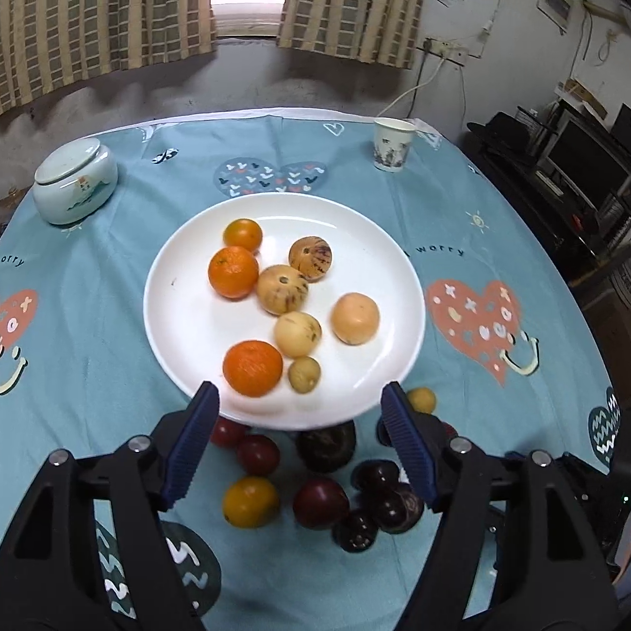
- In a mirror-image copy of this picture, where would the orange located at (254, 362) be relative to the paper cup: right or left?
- right
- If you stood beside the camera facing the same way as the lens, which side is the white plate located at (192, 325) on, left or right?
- left
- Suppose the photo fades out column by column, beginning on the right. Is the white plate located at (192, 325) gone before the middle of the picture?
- no
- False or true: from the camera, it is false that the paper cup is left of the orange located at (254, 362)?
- true
